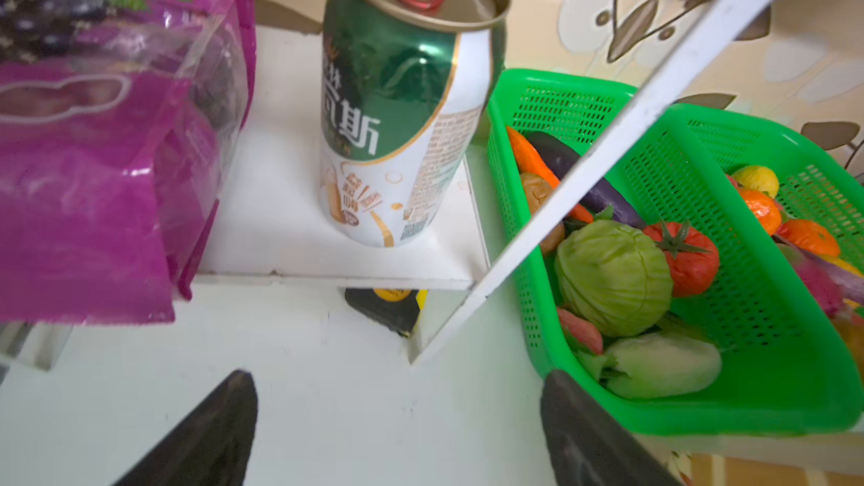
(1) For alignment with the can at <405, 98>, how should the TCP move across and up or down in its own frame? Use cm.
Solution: It's 0.3 centimetres to the right and 6.5 centimetres up.
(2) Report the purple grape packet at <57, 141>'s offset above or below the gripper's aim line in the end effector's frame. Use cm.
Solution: Shift 5.6 centimetres up.
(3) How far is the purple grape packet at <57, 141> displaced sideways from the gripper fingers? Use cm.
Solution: Estimate: 9.9 centimetres to the left.
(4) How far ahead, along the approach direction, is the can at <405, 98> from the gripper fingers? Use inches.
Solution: Still 1.8 inches.
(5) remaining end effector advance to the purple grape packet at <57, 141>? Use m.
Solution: 0.036 metres ahead.
